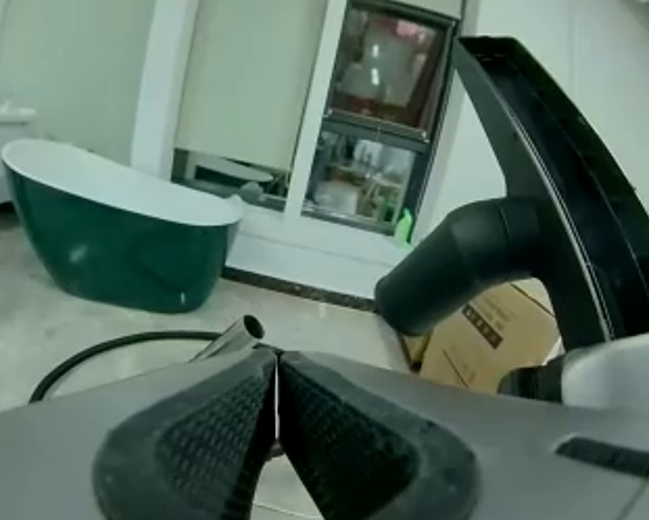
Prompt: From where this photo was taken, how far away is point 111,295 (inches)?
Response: It's about 50.9 in away.

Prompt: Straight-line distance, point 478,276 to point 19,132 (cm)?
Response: Straight line: 245.4 cm.

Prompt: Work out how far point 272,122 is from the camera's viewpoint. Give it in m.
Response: I'd say 1.708 m.

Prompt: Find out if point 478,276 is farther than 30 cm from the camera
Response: Nope

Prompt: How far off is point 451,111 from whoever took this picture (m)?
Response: It's roughly 1.676 m from the lens.

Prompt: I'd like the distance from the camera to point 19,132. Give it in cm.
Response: About 133.9 cm from the camera.

